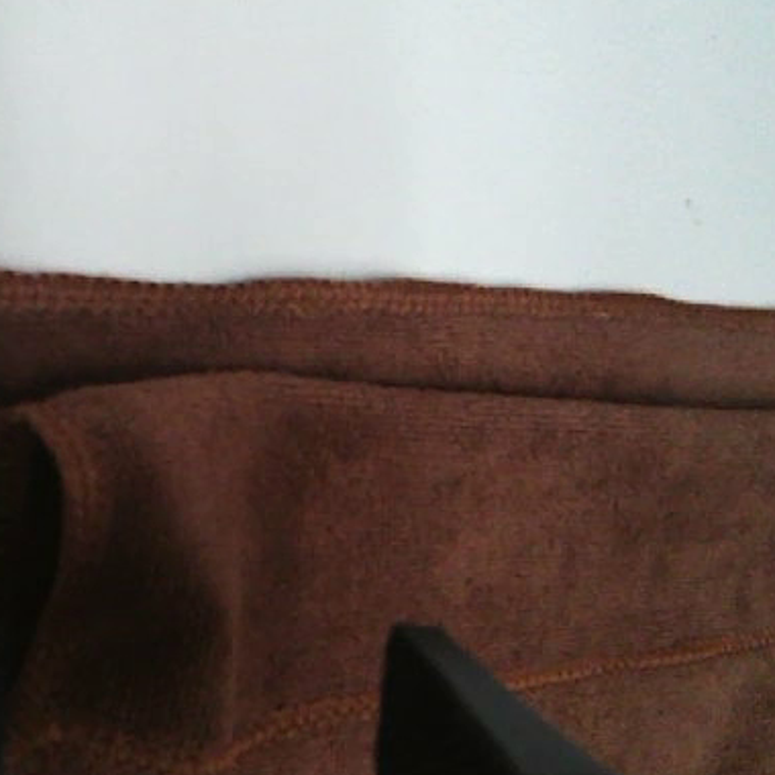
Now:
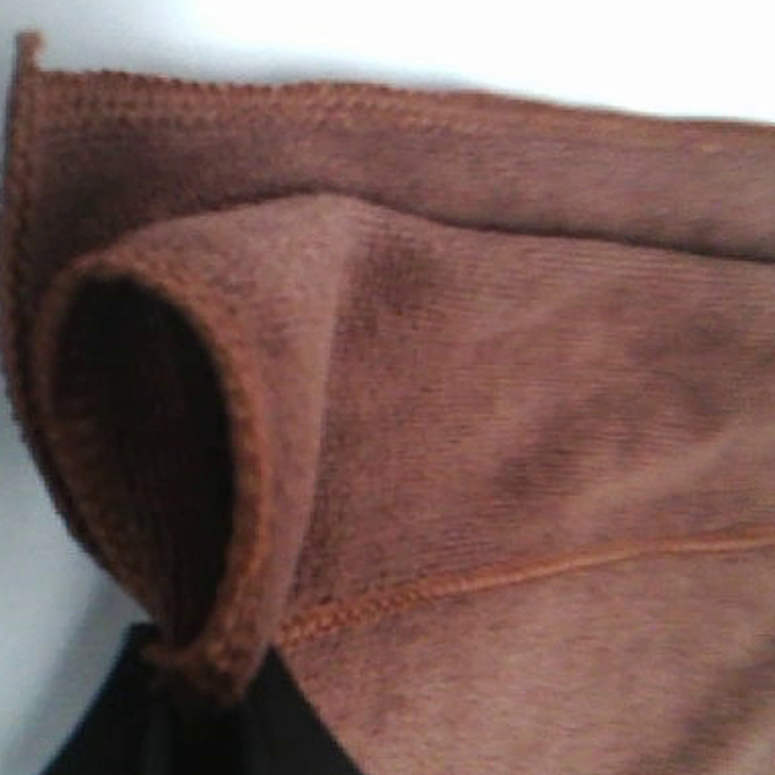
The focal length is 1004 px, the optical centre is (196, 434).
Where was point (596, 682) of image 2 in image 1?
out of view
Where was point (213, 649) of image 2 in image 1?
on the gripper
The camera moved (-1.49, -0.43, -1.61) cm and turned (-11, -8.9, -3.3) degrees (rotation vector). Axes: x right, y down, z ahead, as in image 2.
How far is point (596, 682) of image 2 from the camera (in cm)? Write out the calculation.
Match in image 1: out of view, so can't triangulate
Estimated depth: about 20.1 cm
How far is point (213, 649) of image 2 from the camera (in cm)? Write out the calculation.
Match in image 1: it moves with the camera, so can't triangulate
Estimated depth: about 10.5 cm
